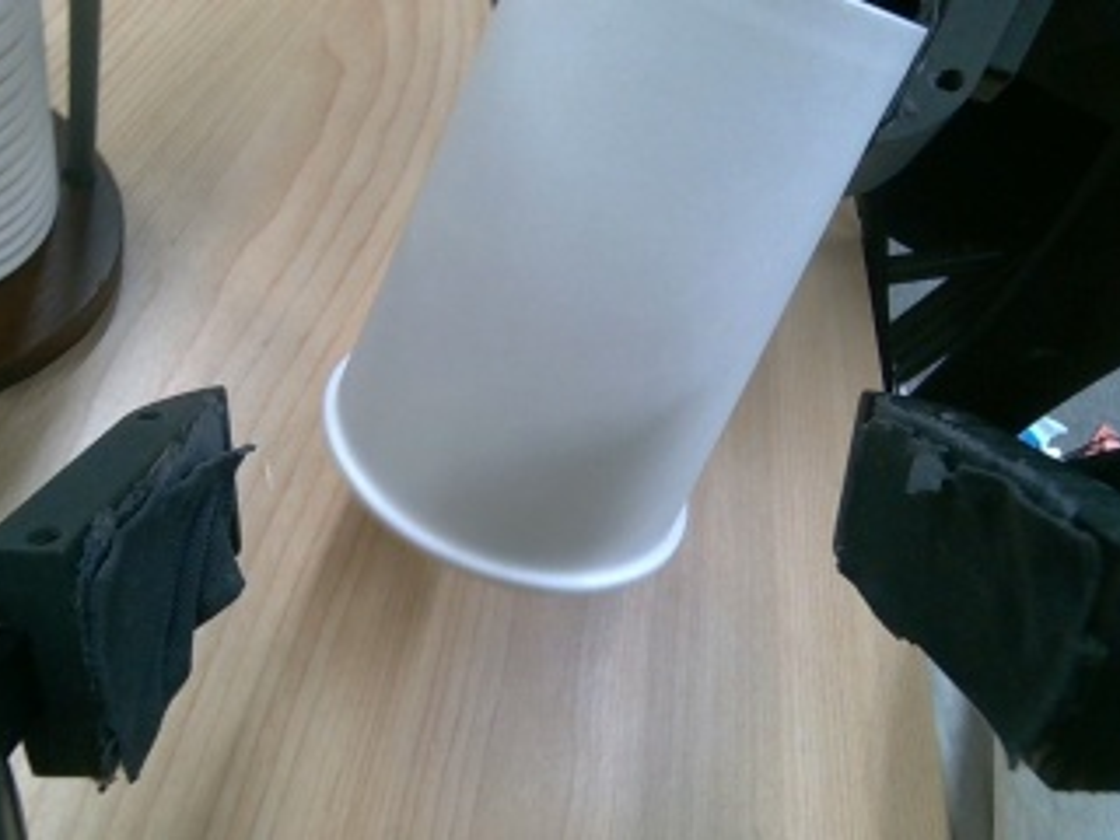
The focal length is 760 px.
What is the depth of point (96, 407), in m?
0.182
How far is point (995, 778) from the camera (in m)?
0.216
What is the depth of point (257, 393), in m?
0.200
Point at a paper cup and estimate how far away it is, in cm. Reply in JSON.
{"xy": [666, 120], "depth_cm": 9.9}
